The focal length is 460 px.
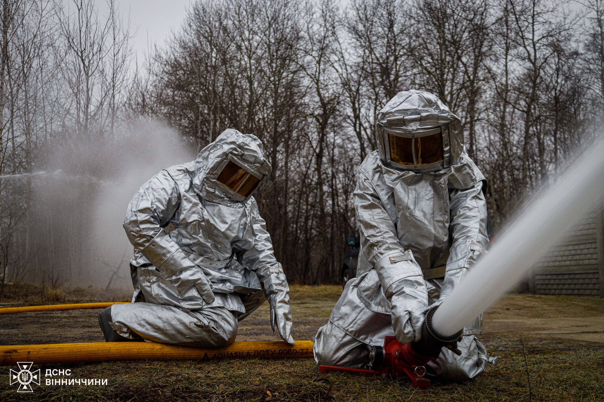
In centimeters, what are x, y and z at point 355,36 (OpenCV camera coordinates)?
(169, -525, 1462)

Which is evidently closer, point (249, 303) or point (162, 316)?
point (162, 316)

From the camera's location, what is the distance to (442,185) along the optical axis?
9.61 feet

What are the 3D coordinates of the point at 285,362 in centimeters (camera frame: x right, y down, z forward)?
(-12, 117, 333)

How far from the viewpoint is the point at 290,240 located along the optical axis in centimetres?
1764

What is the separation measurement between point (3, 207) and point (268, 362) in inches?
383

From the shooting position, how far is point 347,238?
10.9 metres

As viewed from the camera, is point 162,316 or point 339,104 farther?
point 339,104

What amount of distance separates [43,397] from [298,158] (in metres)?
15.6

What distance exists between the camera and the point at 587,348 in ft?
13.3

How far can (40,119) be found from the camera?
11.3 meters

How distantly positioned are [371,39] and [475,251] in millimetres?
12855

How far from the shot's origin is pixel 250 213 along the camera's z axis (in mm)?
3965

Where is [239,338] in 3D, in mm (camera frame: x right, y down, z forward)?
(-609, 1354, 4512)

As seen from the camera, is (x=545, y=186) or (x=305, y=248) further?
(x=305, y=248)

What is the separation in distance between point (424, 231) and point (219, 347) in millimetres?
1733

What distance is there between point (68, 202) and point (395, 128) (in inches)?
397

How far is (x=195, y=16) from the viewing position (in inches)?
508

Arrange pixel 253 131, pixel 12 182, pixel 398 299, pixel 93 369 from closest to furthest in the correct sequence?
pixel 398 299, pixel 93 369, pixel 12 182, pixel 253 131

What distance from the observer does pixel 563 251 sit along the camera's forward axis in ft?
38.6

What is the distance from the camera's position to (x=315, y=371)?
296 cm

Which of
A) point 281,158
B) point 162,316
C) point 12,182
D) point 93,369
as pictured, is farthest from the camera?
point 281,158

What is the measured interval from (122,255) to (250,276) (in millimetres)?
8431
